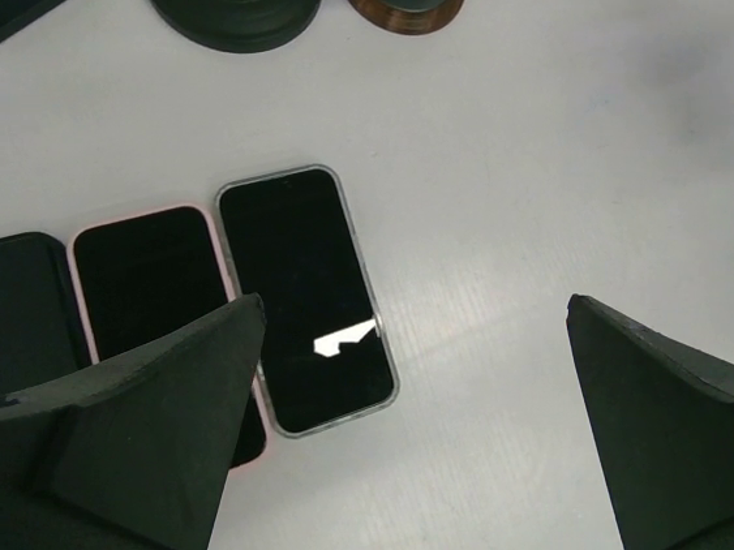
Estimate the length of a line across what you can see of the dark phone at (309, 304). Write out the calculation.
Actual span ≈ 14.7 cm
Edge pixels: (275, 176), (340, 417)
Apparent span = √((340 − 275)² + (417 − 176)²) = 250 px
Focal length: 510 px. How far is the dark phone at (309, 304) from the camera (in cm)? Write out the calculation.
Depth = focal length × actual span / apparent span = 510 × 14.7 / 250 = 30.0 cm
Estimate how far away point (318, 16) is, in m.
0.343
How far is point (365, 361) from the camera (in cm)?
29.9
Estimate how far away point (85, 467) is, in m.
0.071
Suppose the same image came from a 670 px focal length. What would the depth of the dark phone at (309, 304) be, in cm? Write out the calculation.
Depth = focal length × actual span / apparent span = 670 × 14.7 / 250 = 39.4 cm
